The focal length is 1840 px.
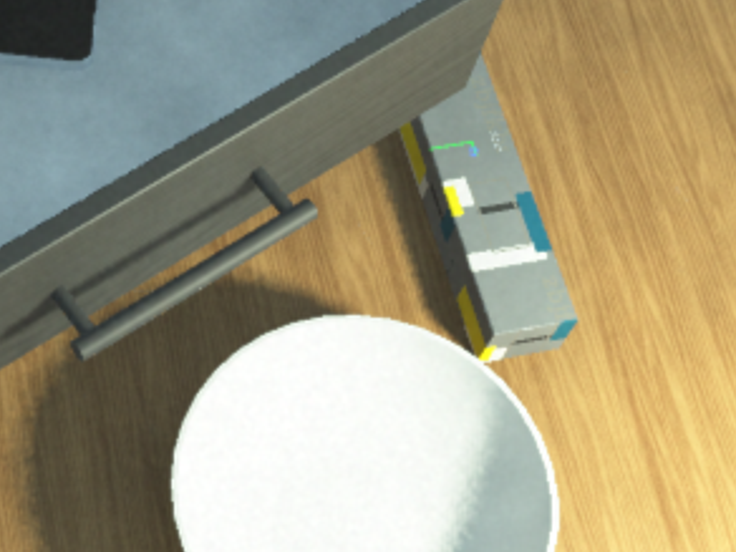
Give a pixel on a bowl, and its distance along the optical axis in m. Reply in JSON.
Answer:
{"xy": [364, 500], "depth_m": 0.995}

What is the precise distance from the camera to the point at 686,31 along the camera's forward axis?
1.182 m

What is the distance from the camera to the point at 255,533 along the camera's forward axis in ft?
3.192

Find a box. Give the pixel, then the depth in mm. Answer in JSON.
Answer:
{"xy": [487, 225], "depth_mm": 1046}

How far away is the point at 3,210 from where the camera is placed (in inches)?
35.50

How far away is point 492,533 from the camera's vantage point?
3.226ft

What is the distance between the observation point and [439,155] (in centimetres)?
106.2

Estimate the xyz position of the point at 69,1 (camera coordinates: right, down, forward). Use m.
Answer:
(-0.156, -0.145, 0.955)

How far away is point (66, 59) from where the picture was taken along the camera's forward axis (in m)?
0.939

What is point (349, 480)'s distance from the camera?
39.31 inches

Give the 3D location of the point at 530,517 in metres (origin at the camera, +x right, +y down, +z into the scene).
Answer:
(0.083, 0.125, 0.971)

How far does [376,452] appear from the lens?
3.307ft
